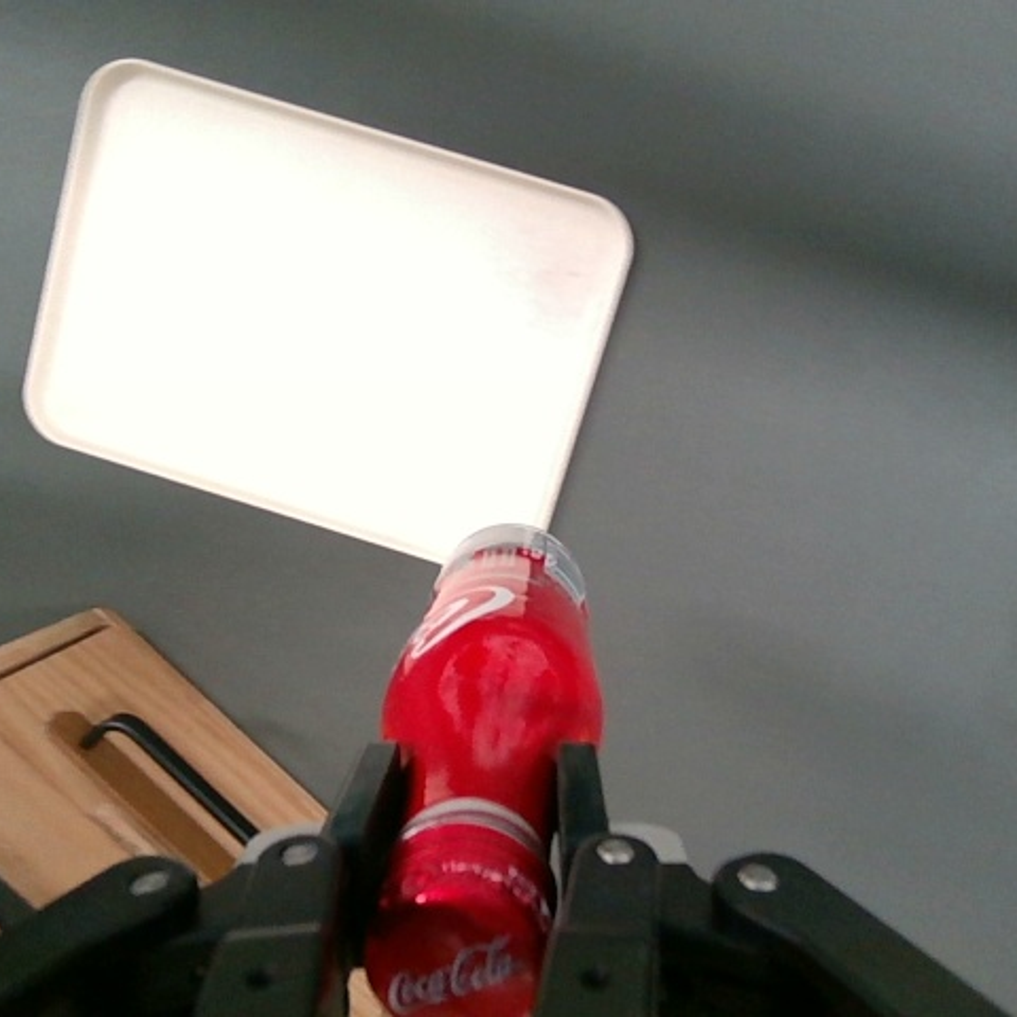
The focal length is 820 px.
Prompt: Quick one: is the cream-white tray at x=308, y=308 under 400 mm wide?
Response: Yes

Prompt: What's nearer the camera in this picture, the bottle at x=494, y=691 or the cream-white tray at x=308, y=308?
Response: The bottle

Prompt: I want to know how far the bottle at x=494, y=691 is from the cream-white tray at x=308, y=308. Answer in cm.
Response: 46.0 cm

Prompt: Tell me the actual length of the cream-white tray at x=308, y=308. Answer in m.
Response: 0.386 m

